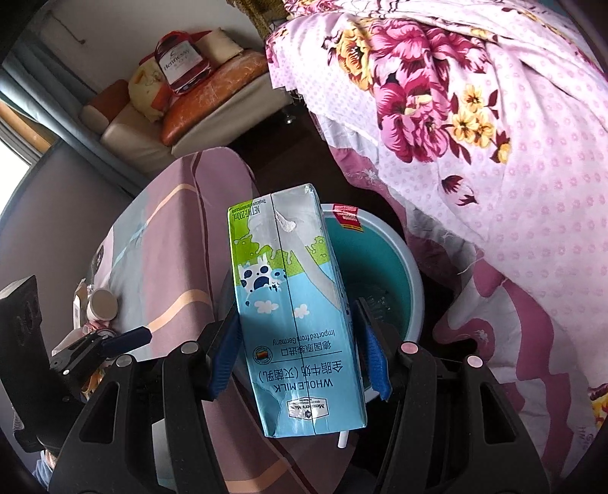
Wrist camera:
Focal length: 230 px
Input: Camera-wise, the blue whole-milk carton at 293,315 or pixel 216,105, which is closer? Tell me briefly.
Output: Looks like the blue whole-milk carton at 293,315.
Input: How far back from the lens is pixel 249,260? Tell me briefly.
Output: I'd estimate 110 mm.
Input: distance pixel 249,260 and pixel 216,105
Tell me briefly.
Output: Around 1053 mm.
Input: Depth of pixel 419,109 minus depth of pixel 469,148? Tell me briefly.
Output: Pixel 419,109 sits 32 mm further back.
Input: What's the depth of pixel 243,75 in this frame? Tell me briefly.
Output: The camera is 822 mm from pixel 243,75.
Input: Compute the depth of pixel 461,299 in camera coordinates. Tell me briefly.
Output: 230 mm.
